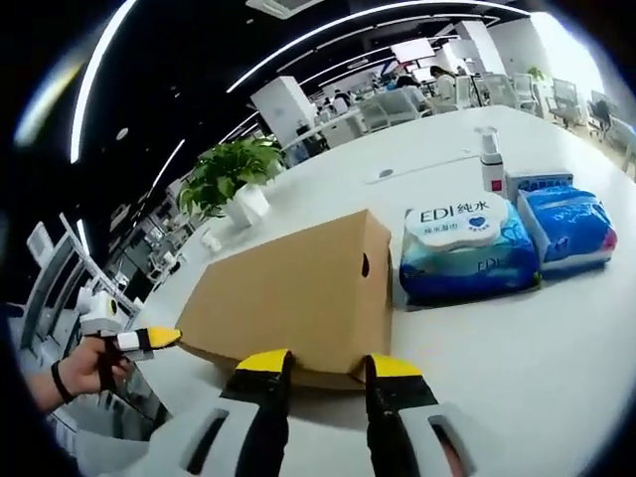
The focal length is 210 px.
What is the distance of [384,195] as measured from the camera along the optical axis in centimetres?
39.4

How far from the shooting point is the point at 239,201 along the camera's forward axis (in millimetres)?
615

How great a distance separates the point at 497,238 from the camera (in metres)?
0.13

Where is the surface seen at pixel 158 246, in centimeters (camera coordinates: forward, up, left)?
(423.7, 25.1, 450.9)

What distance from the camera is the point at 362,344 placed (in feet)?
0.37

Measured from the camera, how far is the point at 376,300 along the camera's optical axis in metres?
0.14

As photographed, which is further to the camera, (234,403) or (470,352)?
(470,352)

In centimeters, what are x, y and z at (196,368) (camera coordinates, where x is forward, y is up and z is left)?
(29.0, -20.6, 24.3)

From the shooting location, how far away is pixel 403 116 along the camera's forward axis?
1.84 m

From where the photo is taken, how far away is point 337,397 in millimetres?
169

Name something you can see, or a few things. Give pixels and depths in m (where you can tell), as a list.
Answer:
- blue pack [573, 223]
- pump bottle [490, 161]: 0.168 m
- shoe box [298, 293]: 0.148 m
- white-and-blue wet-wipe pack [467, 248]: 0.149 m
- potted plant [232, 177]: 0.552 m

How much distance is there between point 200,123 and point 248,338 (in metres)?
5.70

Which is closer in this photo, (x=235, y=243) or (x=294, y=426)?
(x=294, y=426)

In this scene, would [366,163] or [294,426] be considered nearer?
[294,426]

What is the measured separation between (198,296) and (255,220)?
1.590ft

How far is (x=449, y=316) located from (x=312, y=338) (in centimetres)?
13.7

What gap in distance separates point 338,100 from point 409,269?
5126 mm

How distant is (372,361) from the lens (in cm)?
9.9
